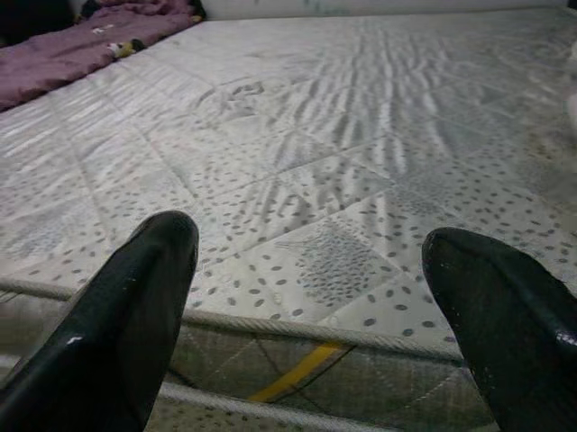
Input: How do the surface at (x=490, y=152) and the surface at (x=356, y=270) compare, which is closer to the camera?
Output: the surface at (x=356, y=270)
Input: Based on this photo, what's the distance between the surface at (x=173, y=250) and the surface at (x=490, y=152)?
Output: ~18.9 inches
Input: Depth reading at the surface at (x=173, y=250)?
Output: ~3.2 inches
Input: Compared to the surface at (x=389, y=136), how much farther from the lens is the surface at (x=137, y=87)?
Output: ~10.4 inches
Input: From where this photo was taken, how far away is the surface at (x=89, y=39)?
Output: ~43.3 inches
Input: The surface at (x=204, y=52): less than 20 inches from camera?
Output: no
